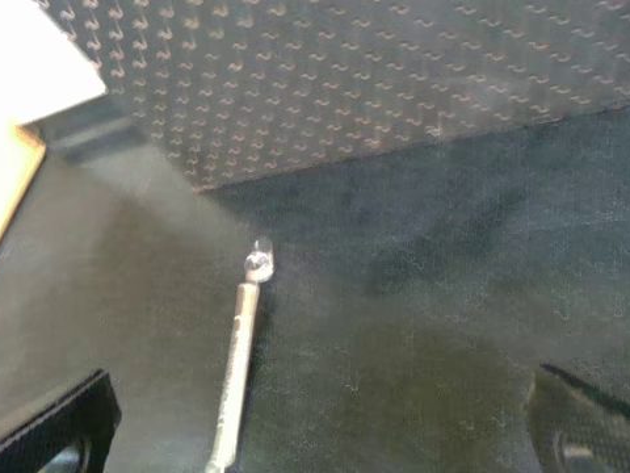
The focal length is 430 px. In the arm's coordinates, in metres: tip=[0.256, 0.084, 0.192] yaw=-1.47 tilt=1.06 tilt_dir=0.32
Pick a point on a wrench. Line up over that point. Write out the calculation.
Wrench: pixel (238, 358)
Going straight down, the gripper lands at: (443, 464)
Offset right in the image ≈ -0.147 m
Offset up in the image ≈ 0.070 m
Image right, in the arm's axes = (cos(yaw), sin(yaw)) = (cos(-1.47), sin(-1.47)) = (0.101, -0.995)
Image up, in the arm's axes = (-sin(yaw), cos(yaw)) = (0.995, 0.101)
Move = offset right × image right + offset up × image up = -0.147 × (0.101, -0.995) + 0.070 × (0.995, 0.101) = (0.055, 0.153) m
Target = tip + move = (0.256, 0.084) + (0.055, 0.153) = (0.311, 0.237) m
Distance to move = √(0.055² + 0.153²) = 0.163 m
Lined up already (within 0.02 m)? 0.163 ≥ 0.02, so no
